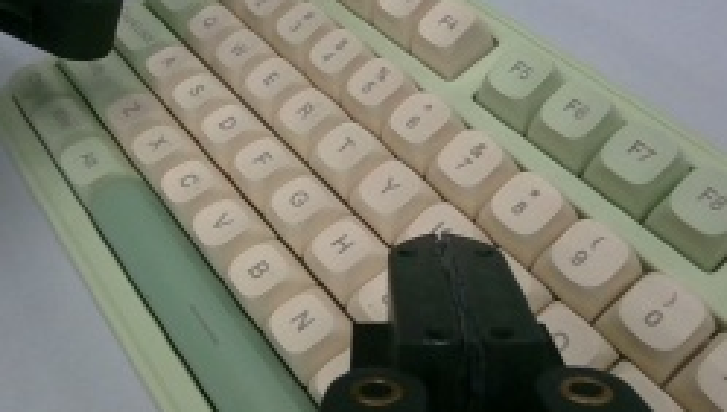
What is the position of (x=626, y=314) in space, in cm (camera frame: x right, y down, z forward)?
(5.5, 2.3, 12.9)

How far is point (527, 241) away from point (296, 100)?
80 mm

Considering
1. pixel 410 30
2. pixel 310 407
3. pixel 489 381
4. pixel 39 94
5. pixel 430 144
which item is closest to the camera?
pixel 489 381

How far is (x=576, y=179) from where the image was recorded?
0.15m

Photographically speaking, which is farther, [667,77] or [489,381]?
[667,77]

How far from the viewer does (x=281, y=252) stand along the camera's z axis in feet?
0.53

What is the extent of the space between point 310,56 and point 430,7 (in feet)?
0.12

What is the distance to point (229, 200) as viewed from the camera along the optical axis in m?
0.17

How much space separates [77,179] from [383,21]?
0.10 m

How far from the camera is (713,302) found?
131mm

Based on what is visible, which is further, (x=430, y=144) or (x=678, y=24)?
(x=678, y=24)

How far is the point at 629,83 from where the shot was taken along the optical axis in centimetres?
20.3

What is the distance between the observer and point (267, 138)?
18.1 centimetres

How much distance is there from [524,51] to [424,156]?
3.9 cm

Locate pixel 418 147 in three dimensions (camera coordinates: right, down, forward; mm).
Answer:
(15, -15, 166)

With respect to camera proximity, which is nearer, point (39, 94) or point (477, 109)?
point (477, 109)

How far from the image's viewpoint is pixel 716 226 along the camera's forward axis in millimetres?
133

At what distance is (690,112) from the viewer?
192 mm

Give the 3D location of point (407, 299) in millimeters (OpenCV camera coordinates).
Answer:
(6, 13, 88)

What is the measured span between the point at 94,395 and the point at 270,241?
69 millimetres

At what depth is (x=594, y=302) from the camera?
0.13m

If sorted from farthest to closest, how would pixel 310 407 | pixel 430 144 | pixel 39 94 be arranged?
pixel 39 94 > pixel 430 144 > pixel 310 407

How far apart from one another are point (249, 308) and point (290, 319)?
0.040 feet
